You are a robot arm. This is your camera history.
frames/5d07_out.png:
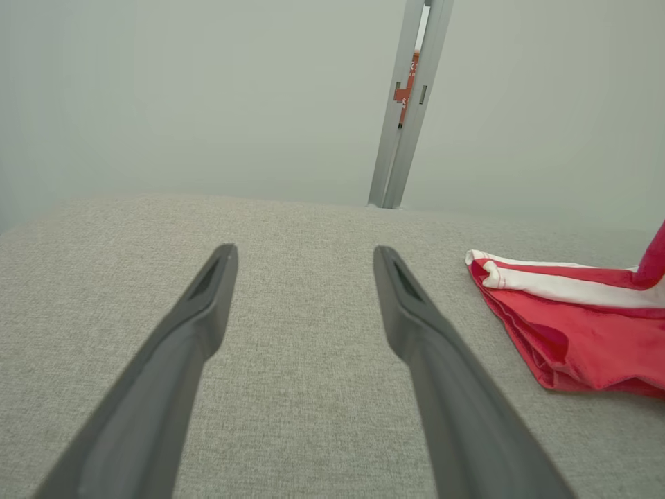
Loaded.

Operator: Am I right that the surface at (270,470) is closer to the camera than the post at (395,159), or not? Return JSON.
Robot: {"answer": true}
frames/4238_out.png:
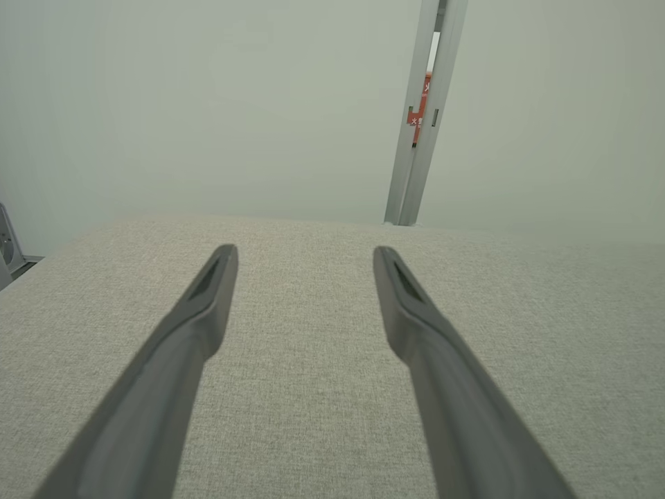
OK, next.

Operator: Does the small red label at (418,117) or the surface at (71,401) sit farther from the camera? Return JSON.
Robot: {"answer": "small red label at (418,117)"}
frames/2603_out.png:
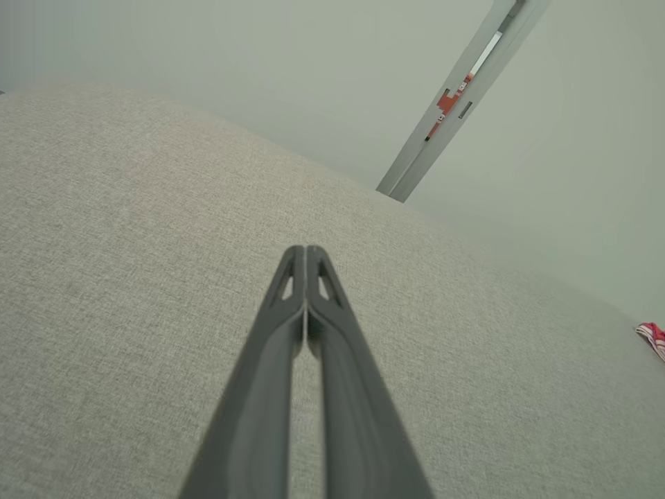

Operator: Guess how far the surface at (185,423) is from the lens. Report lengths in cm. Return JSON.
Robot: {"answer_cm": 16.3}
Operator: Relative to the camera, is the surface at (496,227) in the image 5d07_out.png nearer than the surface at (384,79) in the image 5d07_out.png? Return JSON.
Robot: {"answer": true}
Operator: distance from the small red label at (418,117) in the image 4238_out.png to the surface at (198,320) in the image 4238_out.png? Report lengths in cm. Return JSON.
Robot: {"answer_cm": 73.3}
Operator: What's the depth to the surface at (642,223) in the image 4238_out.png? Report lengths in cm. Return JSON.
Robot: {"answer_cm": 86.2}
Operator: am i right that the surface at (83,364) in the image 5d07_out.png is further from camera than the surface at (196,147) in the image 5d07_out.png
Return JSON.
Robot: {"answer": false}
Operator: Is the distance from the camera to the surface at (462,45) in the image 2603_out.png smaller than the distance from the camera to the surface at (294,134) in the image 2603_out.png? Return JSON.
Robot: {"answer": true}
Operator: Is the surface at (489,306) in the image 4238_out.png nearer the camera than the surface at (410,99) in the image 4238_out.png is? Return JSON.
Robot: {"answer": true}
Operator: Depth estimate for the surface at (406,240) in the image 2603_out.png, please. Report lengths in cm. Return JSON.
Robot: {"answer_cm": 39.4}
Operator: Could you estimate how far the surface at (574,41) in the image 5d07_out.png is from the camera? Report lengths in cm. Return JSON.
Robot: {"answer_cm": 64.1}
